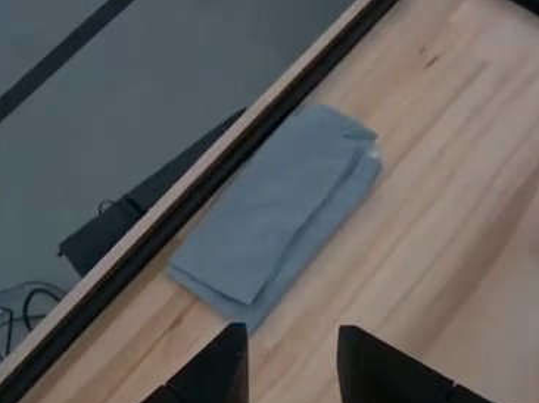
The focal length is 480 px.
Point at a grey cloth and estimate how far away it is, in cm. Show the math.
Location: (296, 190)
Edge pixels: (205, 301), (354, 121)
Size in pixels = √((354 − 205)² + (301 − 121)²) = 234 px
Physical size ≈ 25.2 cm
Depth = focal length × physical size / size in pixels = 480 × 25.2 / 234 = 51.7 cm
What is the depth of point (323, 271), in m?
0.495
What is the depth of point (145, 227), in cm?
50.2
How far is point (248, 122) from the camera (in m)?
0.532
